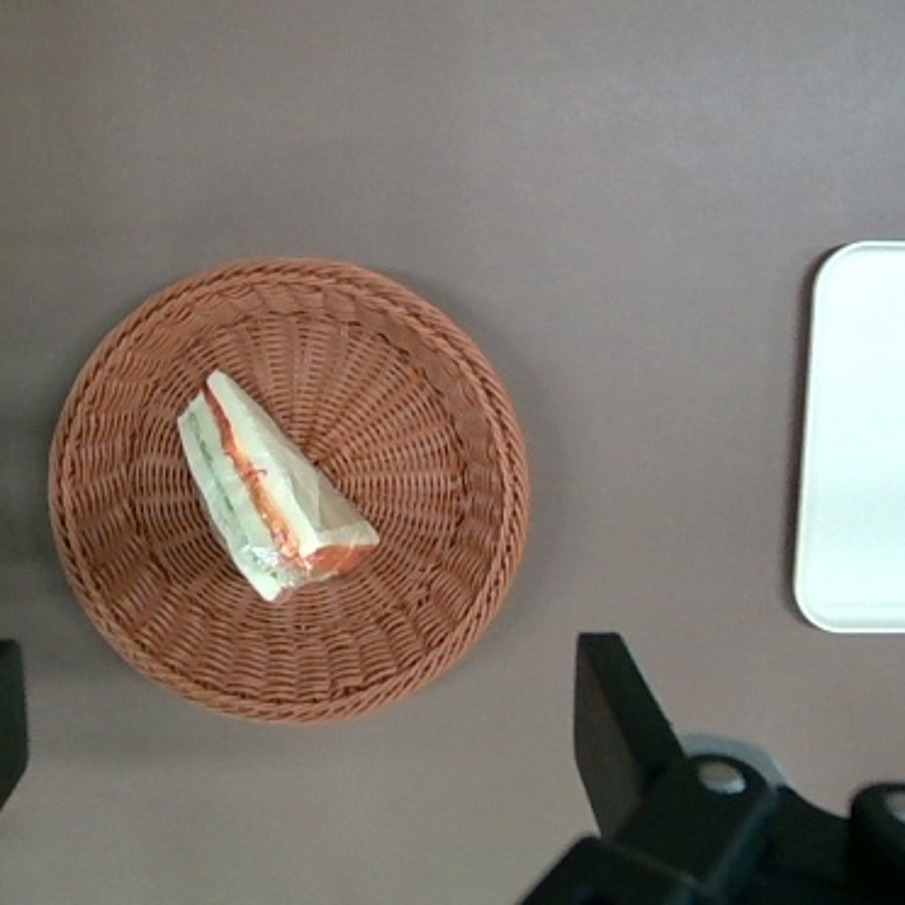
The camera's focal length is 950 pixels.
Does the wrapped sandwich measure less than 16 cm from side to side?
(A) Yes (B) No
(A)
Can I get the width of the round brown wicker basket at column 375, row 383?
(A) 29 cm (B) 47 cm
(A)
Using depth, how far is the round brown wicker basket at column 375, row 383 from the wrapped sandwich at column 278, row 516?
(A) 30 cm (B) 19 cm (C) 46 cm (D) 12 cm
(D)
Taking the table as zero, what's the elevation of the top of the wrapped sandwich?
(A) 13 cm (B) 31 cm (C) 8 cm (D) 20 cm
(A)
